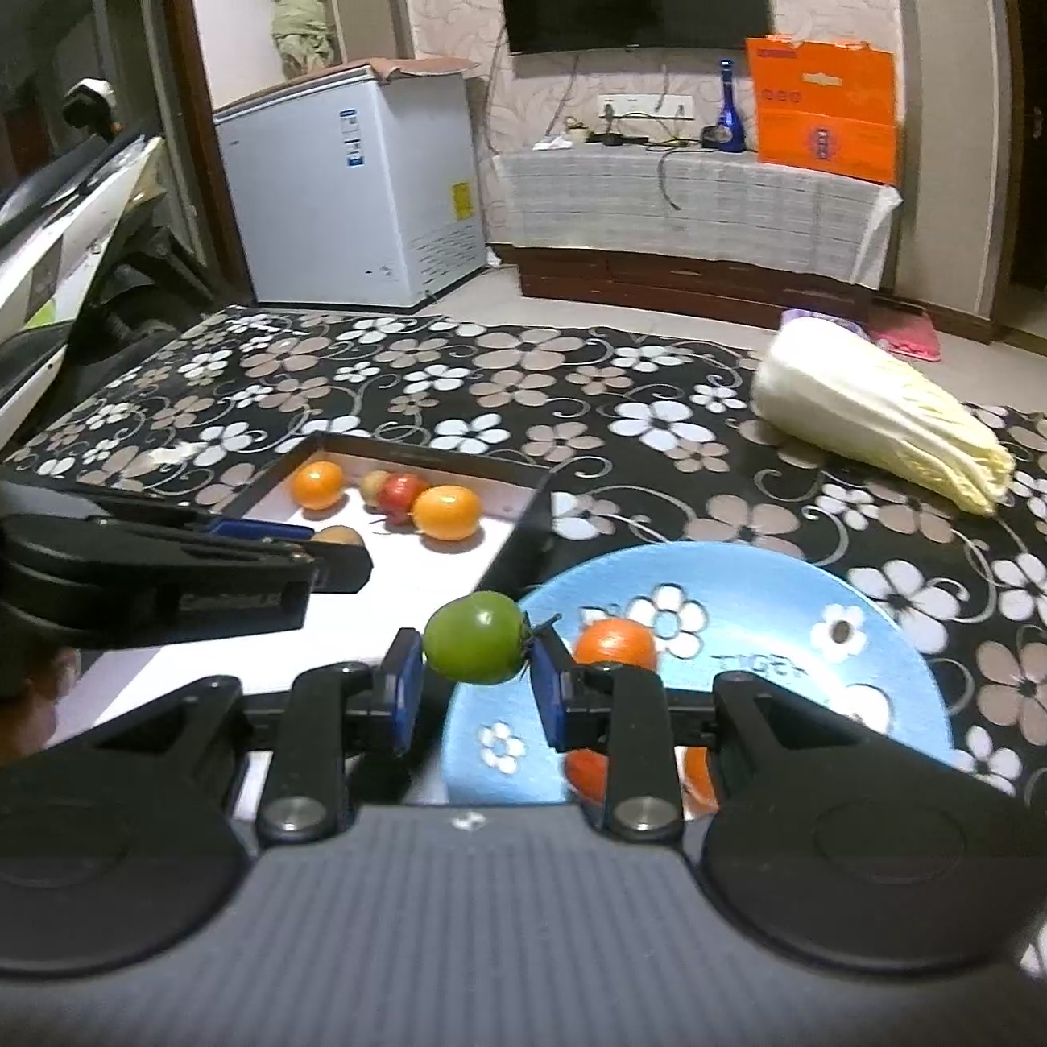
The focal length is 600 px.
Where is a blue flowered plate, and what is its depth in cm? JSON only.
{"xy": [889, 644], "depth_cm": 21.1}
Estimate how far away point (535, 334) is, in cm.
58.3
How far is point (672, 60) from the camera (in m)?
1.532
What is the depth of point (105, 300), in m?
1.149
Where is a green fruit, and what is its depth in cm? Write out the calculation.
Location: (474, 636)
Opposite edges: (476, 592), (476, 684)
Size in pixels = 684 - 592 = 92 px
Physical size ≈ 2.1 cm
Depth = focal length * physical size / size in pixels = 600 * 2.1 / 92 = 13.7 cm
